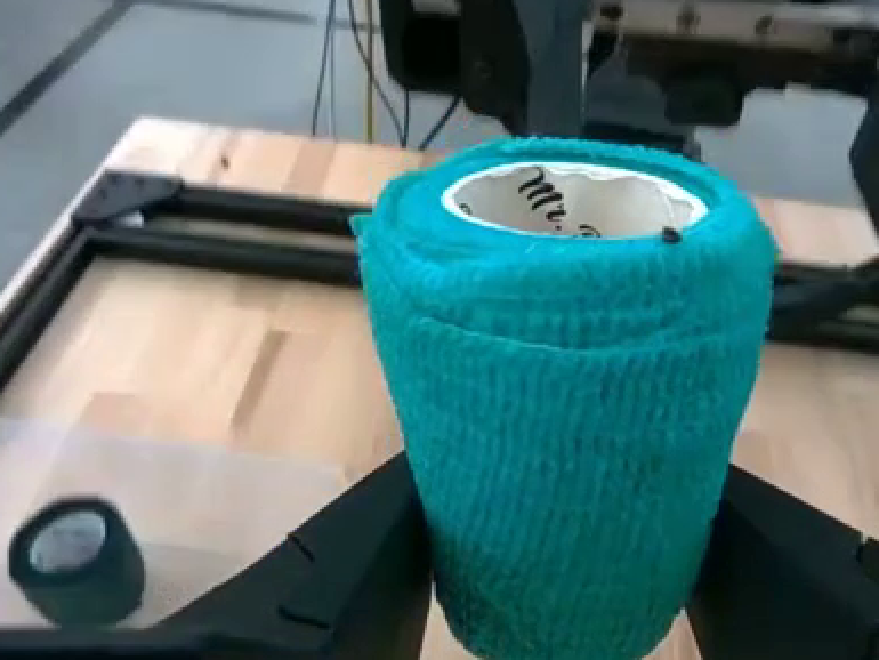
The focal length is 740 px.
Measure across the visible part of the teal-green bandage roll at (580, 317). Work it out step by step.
True span: about 6.3 cm
Endpoints: (537, 137), (659, 640)
Span in the image = sqrt((659 - 537)^2 + (640 - 137)^2) = 518 px
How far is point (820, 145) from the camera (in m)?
1.917
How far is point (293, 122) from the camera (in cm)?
215.9
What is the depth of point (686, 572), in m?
0.084
